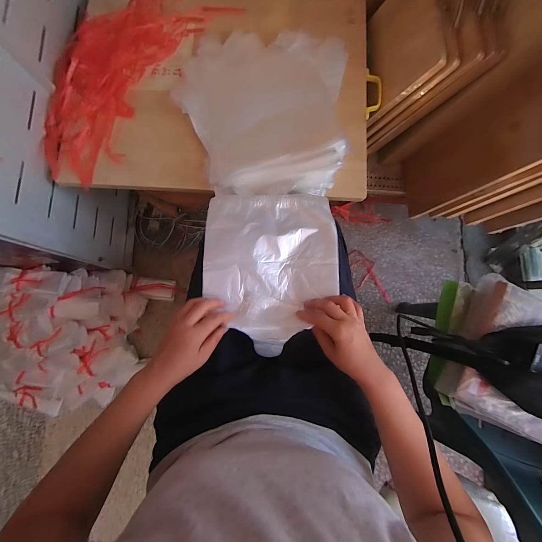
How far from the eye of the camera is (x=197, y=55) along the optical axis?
2.008 feet

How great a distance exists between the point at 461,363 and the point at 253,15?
0.89m

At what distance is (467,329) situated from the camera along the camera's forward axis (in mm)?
550

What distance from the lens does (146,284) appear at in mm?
887

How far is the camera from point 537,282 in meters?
0.83

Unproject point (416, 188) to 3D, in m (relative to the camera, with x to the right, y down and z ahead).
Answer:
(0.399, -0.226, 0.759)

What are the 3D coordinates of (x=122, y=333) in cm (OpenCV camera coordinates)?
(-47.3, 19.8, 87.8)

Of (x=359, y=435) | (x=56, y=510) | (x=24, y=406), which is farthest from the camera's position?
(x=24, y=406)

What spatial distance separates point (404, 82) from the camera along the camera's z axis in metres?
0.62

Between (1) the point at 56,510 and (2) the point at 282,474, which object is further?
(1) the point at 56,510

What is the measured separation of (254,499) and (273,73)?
2.262ft

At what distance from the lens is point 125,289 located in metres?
0.87

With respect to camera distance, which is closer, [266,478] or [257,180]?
[266,478]

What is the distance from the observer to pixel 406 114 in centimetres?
62.1

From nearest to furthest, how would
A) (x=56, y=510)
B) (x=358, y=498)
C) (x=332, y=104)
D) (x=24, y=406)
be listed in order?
(x=358, y=498), (x=56, y=510), (x=332, y=104), (x=24, y=406)

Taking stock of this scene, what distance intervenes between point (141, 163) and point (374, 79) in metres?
0.55

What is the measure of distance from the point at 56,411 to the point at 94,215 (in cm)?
63.4

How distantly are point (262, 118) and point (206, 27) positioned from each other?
12.64 inches

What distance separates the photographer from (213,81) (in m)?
0.58

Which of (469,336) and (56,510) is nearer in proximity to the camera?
(56,510)

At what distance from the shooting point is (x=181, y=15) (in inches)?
25.15

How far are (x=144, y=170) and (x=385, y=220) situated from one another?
77.5cm

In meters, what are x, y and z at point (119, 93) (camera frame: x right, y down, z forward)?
(-0.329, -0.386, 0.602)
